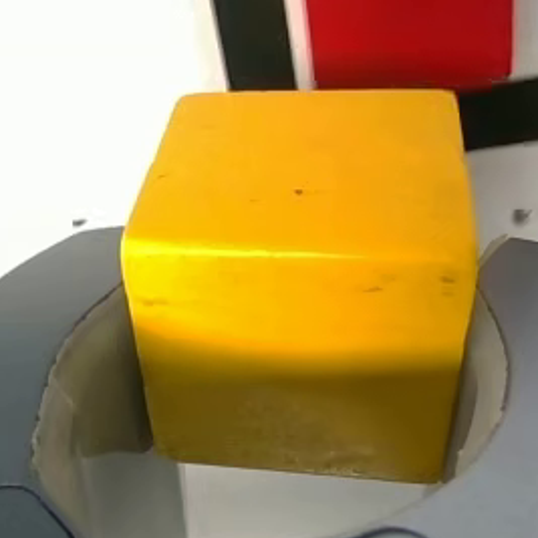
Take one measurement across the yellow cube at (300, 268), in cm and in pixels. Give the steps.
Real size ≈ 5.4 cm
Edges: (300, 91), (300, 472)
Size in pixels = 472 − 91 = 381 px
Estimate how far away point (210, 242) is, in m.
0.091
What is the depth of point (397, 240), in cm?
8.7
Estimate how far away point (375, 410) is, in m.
0.099
